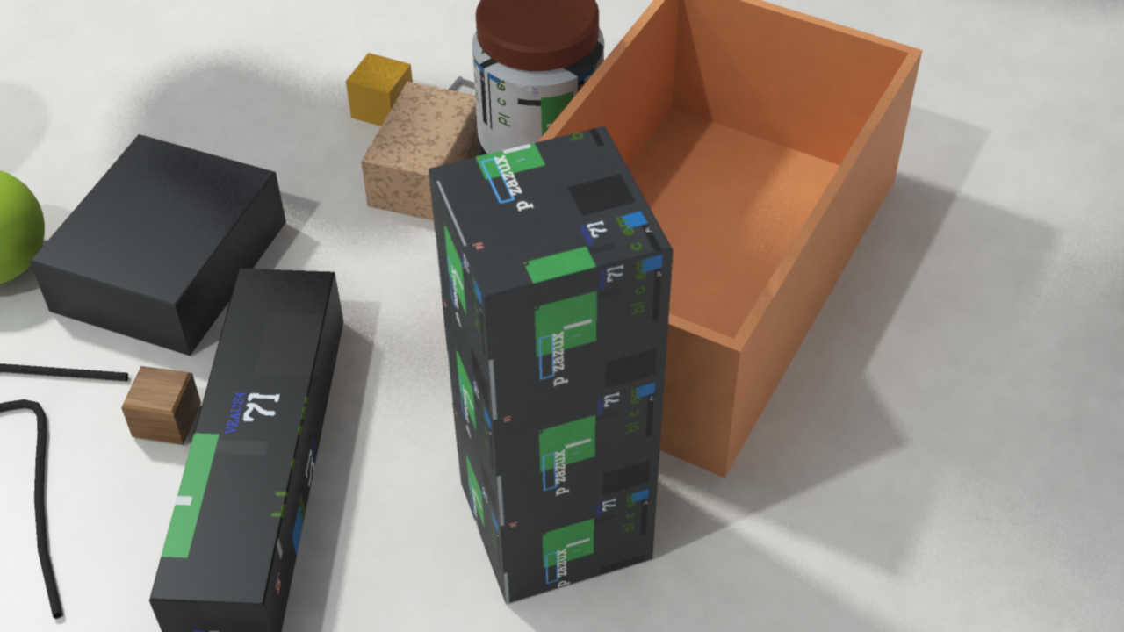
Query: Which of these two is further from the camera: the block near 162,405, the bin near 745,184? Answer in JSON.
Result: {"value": "bin"}
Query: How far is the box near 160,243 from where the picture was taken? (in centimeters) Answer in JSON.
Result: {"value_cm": 72.9}
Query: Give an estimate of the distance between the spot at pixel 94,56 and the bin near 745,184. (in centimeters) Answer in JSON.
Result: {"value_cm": 38.7}
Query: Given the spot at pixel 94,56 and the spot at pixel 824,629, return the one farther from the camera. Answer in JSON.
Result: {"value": "spot at pixel 94,56"}
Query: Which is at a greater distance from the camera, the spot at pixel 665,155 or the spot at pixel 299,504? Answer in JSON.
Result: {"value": "spot at pixel 665,155"}
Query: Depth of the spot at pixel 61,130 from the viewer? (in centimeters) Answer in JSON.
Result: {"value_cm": 84.0}
